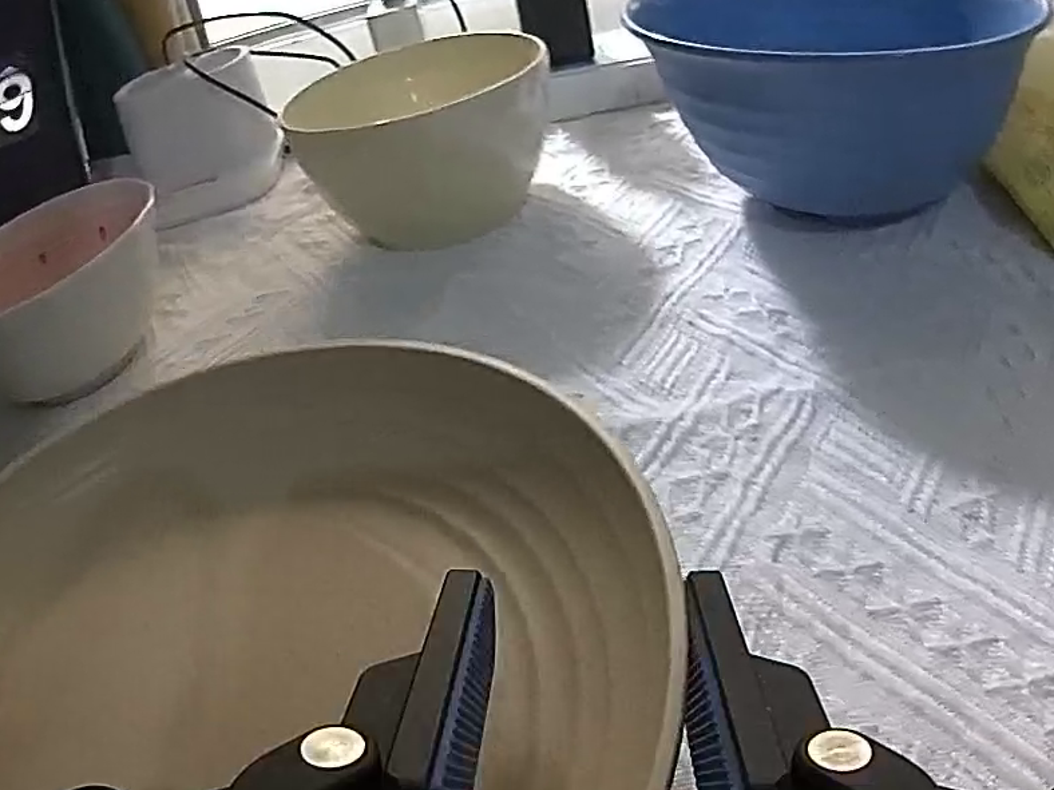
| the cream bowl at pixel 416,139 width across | 9.8 cm. |
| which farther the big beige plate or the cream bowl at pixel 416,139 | The cream bowl. |
